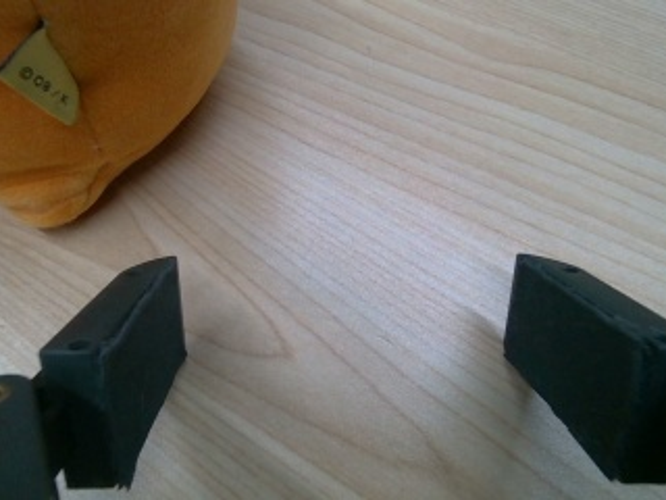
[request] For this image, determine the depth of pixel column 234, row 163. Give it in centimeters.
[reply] Depth: 13.2 cm.
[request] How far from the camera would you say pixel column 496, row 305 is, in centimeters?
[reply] Approximately 11.4 cm.
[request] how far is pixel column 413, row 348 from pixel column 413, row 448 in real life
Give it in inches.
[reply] Close to 0.9 in.
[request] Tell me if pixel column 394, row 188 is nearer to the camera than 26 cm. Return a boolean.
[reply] true
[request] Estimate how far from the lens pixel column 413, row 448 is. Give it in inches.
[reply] About 3.8 in from the camera.
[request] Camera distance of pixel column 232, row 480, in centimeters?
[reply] I'd estimate 9.1 cm.
